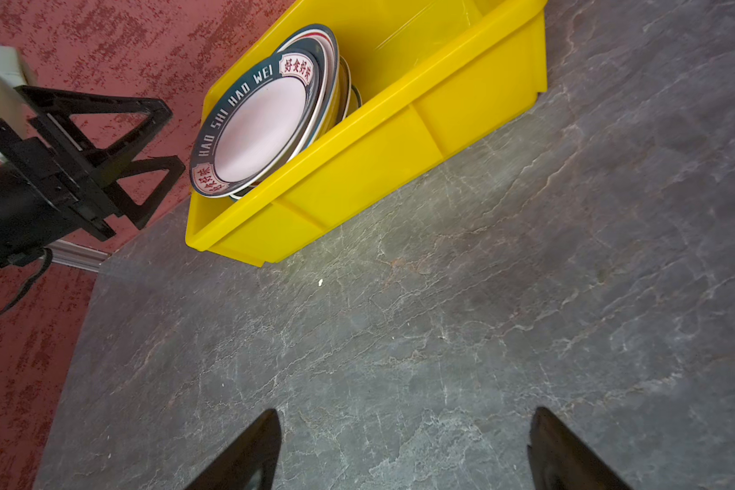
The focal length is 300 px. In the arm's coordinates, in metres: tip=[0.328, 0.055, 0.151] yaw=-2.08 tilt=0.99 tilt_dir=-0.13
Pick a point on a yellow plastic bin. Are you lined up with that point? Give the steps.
Yellow plastic bin: pixel (448, 61)
Spot straight below the gripper: (501, 418)
Gap right in the picture ≈ 0.015 m (as if seen from straight overhead; perspective puts the point's pixel left of the landing spot)
Gap up in the picture ≈ 0.199 m
Picture right, in the arm's axes = (cos(yaw), sin(yaw)) = (cos(-2.08), sin(-2.08)) = (-0.487, -0.873)
Picture up, in the arm's axes = (-sin(yaw), cos(yaw)) = (0.873, -0.487)
Move = gap right * picture right + gap up * picture up = 0.015 * (-0.487, -0.873) + 0.199 * (0.873, -0.487) = (0.166, -0.110) m
Target = tip + move = (0.328, 0.055) + (0.166, -0.110) = (0.494, -0.055) m
Distance to move = sqrt(0.166^2 + (-0.110)^2) = 0.199 m
Lined up (within 0.02 m)? 0.199 >= 0.02, so no
